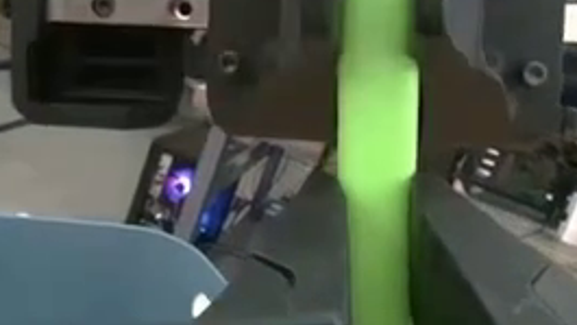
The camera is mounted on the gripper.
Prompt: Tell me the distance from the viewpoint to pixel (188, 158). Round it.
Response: The distance from the camera to pixel (188, 158) is 248 centimetres.

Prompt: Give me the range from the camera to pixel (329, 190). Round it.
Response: Pixel (329, 190) lies at roughly 10 centimetres from the camera.

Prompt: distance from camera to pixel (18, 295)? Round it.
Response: The camera sees pixel (18, 295) at a depth of 56 centimetres.

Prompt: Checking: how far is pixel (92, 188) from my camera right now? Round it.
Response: The camera depth at pixel (92, 188) is 325 centimetres.

